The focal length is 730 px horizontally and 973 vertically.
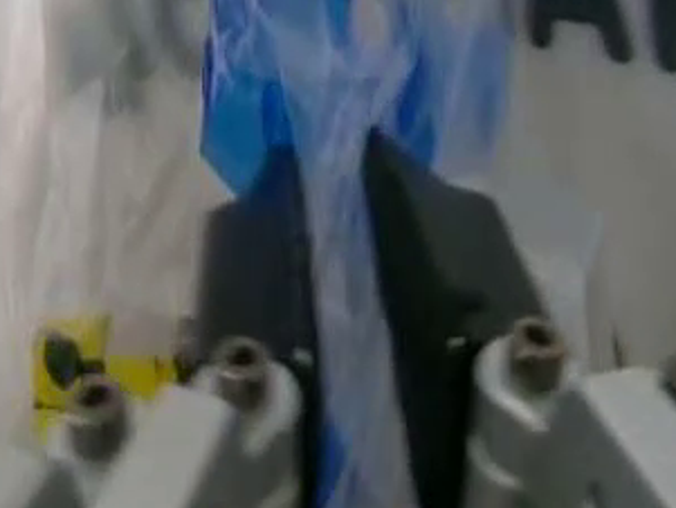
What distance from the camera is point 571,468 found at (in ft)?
0.265

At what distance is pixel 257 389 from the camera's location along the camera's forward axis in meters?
0.086

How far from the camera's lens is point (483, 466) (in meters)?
0.090

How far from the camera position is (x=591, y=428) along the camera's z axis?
78 mm

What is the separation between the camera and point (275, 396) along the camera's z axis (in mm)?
86
